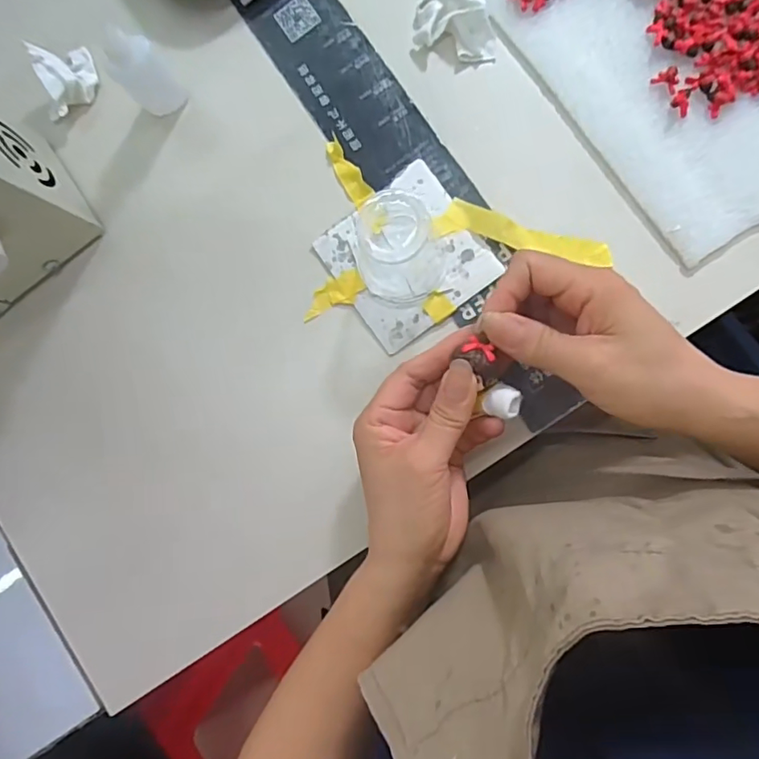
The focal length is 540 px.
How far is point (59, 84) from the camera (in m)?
0.354
